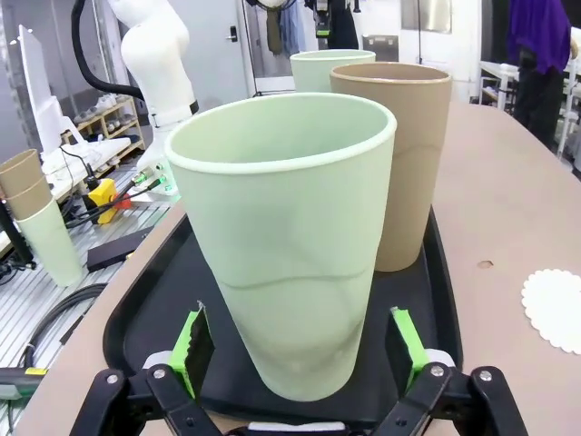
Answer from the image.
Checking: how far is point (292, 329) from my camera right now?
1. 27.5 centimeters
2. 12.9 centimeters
2
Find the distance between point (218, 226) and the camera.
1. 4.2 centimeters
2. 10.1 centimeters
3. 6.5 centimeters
2
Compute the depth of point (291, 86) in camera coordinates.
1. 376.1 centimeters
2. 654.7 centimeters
1
